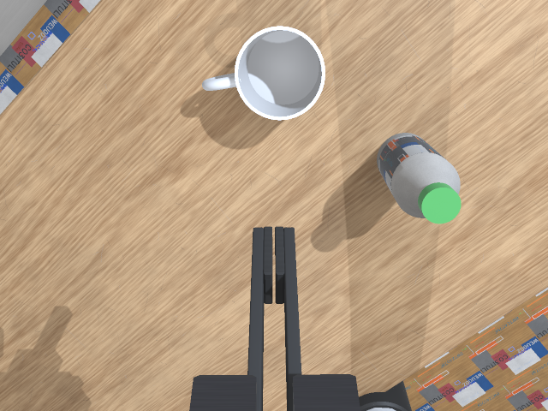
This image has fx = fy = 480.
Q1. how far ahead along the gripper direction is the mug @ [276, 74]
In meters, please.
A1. around 0.350 m

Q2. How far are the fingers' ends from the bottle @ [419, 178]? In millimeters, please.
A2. around 280 mm

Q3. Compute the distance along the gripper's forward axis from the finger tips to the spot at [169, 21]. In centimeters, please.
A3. around 38.0 cm

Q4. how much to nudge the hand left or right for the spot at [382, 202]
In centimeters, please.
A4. right: 12.1 cm

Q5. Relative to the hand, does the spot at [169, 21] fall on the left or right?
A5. left

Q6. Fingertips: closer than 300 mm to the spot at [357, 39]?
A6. no

